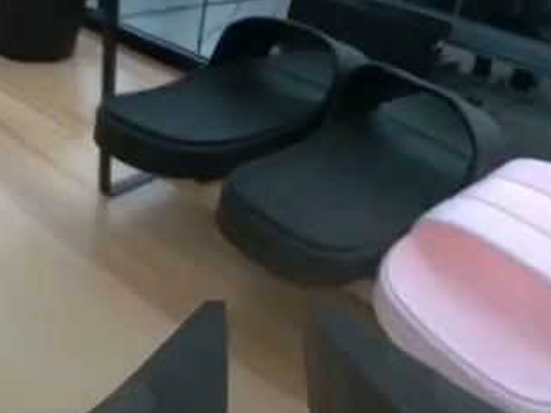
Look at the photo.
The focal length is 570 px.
The depth of the spot at (x=479, y=48) is 2.749 m.
In this image, the depth of the black slides @ (x=313, y=145) is roughly 0.331 m.
Checking the spot at (x=108, y=62) against the spot at (x=535, y=175), the one with less depth is the spot at (x=535, y=175).
The spot at (x=498, y=170) lies at roughly 0.293 m from the camera.
As the crow flies, the black slides @ (x=313, y=145) to the spot at (x=46, y=9) is 0.323 m.
Of the spot at (x=269, y=292) and the spot at (x=46, y=9), nearest the camera position is the spot at (x=269, y=292).
Relative to the camera, the spot at (x=430, y=207) sits at a depth of 0.299 m.
